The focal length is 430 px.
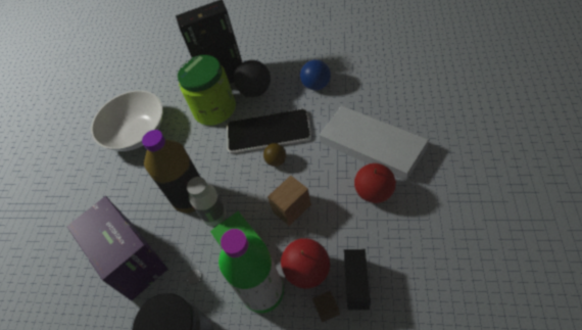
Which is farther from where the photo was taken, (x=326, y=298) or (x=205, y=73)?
(x=205, y=73)

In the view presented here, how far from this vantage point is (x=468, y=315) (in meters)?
0.582

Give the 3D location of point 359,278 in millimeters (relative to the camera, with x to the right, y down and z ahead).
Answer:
(89, 149, 584)

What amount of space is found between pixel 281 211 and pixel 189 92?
0.275 meters

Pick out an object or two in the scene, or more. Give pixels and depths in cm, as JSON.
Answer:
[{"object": "bowl", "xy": [127, 121], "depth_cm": 85.7}, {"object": "bottle", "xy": [170, 169], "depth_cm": 62.5}]

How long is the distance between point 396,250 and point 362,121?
0.751 feet

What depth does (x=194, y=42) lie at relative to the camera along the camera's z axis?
0.778 metres

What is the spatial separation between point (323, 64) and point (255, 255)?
42.3cm

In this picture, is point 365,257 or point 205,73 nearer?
point 365,257

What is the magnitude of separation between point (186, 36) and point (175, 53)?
0.214 metres

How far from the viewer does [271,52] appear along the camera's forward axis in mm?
917

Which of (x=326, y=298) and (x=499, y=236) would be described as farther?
(x=499, y=236)

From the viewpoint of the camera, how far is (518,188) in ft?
2.205

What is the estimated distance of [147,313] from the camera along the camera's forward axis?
21.11 inches

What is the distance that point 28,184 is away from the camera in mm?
805

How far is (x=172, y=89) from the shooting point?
0.897 meters

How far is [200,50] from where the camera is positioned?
79.6 cm

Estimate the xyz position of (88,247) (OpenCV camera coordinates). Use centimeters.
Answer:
(-29.2, 11.9, 60.1)
